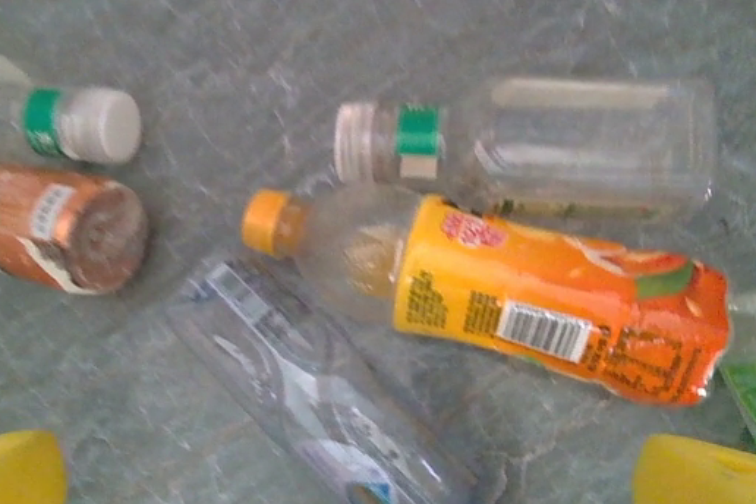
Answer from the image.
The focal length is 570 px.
1. After mirroring the image left-to-right, on which side of the gripper, left or right, would the brown-labelled bottle near (x=35, y=227) sit? Return JSON.
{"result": "right"}
2. With the picture turned half a revolution, where would the brown-labelled bottle near (x=35, y=227) lie relative to the gripper, right or left? Return JSON.
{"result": "right"}
3. If y counts upward from the bottom of the image, does min(y of the orange-labelled bottle near (x=532, y=309), y of the brown-labelled bottle near (x=35, y=227)) equal the y of the orange-labelled bottle near (x=532, y=309)? Return JSON.
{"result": "yes"}
